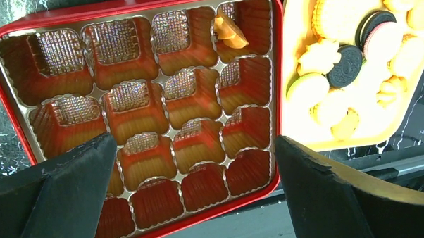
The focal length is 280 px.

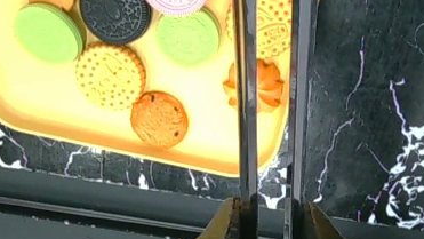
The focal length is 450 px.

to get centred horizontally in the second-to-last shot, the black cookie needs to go left.
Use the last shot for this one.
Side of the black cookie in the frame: left.
